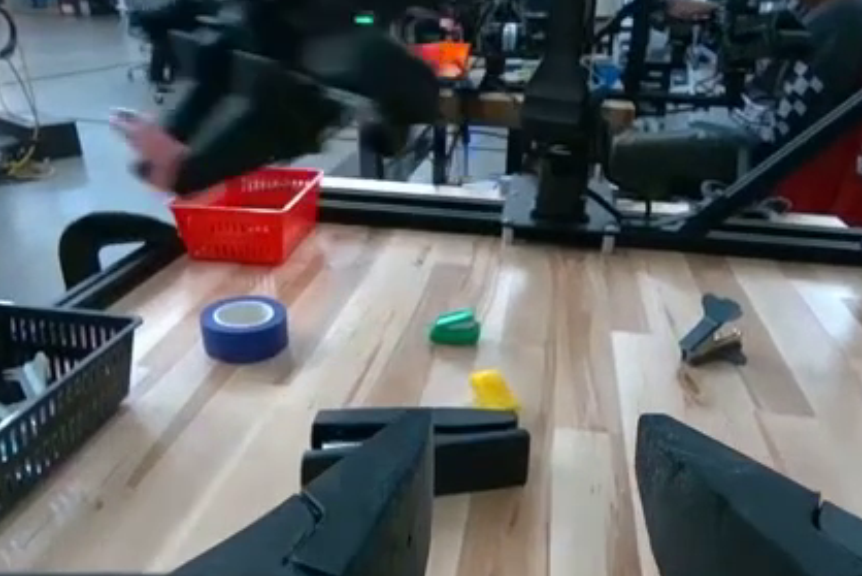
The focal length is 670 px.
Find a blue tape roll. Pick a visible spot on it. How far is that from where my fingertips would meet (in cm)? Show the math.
Where the fingertips would meet: pixel (538, 455), depth ≈ 11.0 cm
Blue tape roll: pixel (244, 327), depth ≈ 47.5 cm
Forward = object depth − fingertip depth = 47.5 − 11.0 = 36.5 cm
Right of the fingertips ≈ -17.6 cm
Down from the fingertips ≈ -2.7 cm
Distance = √(forward² + right² + down²) = √(36.5² + (-17.6)² + (-2.7)²) = 40.6 cm
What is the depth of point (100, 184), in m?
3.529
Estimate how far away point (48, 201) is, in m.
3.299
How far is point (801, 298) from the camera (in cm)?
62.6
